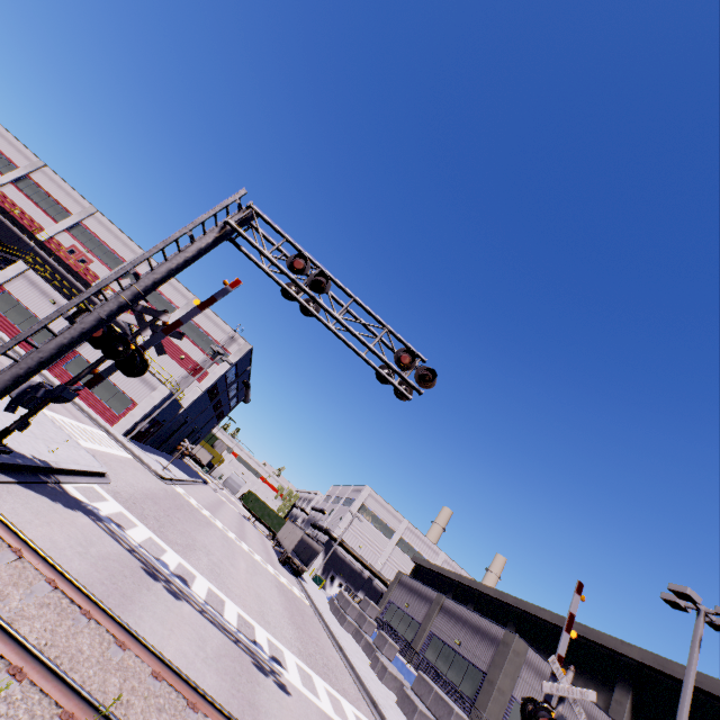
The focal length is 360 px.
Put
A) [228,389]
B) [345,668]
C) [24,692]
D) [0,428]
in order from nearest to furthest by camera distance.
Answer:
[24,692] → [0,428] → [345,668] → [228,389]

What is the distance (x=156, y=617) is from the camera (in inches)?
329

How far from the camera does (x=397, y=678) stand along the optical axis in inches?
832

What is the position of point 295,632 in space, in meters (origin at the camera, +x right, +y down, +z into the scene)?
(-3.07, 12.93, 17.06)

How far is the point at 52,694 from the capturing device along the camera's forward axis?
422cm

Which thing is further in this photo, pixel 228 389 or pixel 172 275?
pixel 228 389

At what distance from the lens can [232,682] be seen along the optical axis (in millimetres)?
8367

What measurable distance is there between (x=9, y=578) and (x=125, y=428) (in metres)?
27.5

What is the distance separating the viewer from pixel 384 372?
11.4 metres

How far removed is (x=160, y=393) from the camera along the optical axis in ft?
101

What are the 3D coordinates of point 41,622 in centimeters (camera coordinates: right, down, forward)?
(-459, 378, 518)

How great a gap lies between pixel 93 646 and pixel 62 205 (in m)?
51.7

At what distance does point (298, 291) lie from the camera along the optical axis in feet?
39.2

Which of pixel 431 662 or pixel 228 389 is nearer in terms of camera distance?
pixel 431 662

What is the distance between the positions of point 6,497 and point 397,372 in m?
9.66

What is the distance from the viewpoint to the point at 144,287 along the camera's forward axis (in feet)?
31.2

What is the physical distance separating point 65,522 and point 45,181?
50.1 metres

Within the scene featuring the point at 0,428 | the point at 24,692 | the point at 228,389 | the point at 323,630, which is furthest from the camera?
the point at 228,389

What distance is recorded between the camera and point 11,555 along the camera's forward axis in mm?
5859

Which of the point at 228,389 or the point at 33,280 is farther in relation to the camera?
the point at 228,389

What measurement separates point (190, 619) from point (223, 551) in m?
12.4

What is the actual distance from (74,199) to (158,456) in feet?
104

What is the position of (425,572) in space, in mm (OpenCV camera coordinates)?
(8621, 27778, 47156)
